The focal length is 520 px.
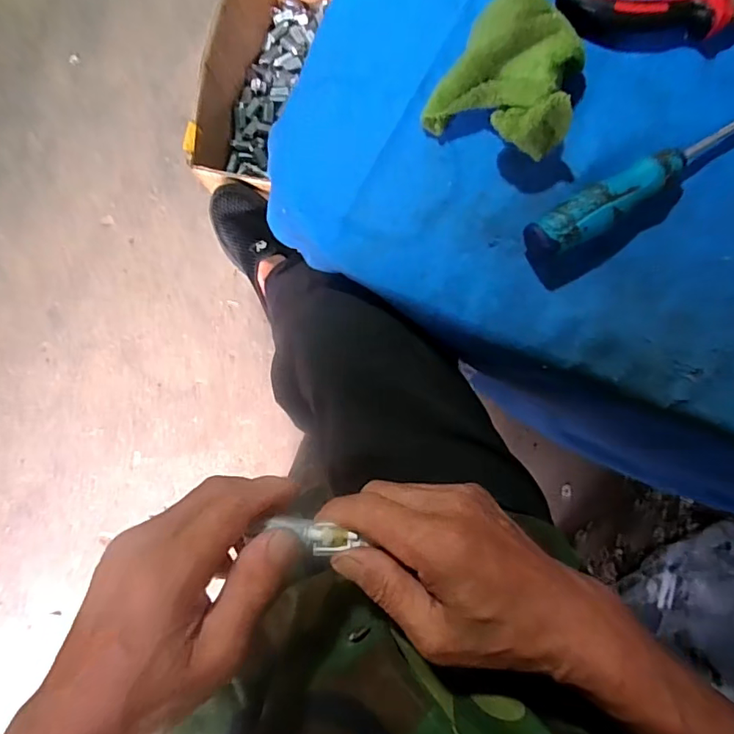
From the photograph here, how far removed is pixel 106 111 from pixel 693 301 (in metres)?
1.105

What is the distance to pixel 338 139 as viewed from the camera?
343 millimetres

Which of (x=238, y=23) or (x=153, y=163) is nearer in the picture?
(x=238, y=23)

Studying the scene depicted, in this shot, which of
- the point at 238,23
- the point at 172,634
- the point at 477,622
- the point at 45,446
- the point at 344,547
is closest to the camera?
the point at 172,634

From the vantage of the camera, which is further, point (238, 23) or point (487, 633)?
point (238, 23)

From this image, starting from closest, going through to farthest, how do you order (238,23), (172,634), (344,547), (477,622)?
(172,634) → (477,622) → (344,547) → (238,23)

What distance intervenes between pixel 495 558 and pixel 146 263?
3.070ft

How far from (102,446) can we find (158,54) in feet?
2.539

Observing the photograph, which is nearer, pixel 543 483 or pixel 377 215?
pixel 377 215

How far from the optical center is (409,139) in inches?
13.52

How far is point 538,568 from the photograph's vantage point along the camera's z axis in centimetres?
26.4

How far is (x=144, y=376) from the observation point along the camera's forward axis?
0.985 m

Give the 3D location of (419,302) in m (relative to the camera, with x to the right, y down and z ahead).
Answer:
(0.035, -0.043, 0.343)

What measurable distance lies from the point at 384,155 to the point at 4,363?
38.14 inches

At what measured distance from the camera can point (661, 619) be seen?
0.885 meters

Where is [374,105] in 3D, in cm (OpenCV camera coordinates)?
(0.5, -17.4, 34.4)

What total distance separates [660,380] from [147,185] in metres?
0.977

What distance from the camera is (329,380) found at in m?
0.356

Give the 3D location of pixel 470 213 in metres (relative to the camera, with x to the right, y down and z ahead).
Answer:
(0.069, -0.101, 0.342)

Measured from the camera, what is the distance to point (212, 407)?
0.968 metres

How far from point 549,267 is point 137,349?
864 mm

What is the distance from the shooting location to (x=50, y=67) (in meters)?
1.016

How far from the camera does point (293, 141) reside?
0.347 meters
